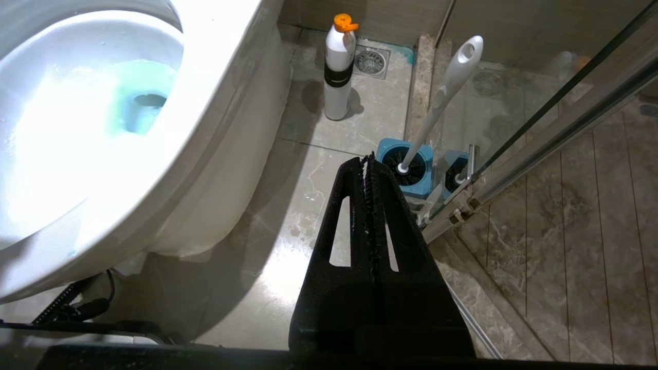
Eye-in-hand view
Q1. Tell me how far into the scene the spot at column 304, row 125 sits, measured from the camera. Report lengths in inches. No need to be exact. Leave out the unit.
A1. 32

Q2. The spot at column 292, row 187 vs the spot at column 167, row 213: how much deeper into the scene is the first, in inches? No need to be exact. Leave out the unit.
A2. 14

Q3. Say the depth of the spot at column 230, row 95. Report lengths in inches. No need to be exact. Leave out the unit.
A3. 16

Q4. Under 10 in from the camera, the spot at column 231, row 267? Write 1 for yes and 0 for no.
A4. 0

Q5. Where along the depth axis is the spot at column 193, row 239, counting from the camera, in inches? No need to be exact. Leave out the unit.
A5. 24

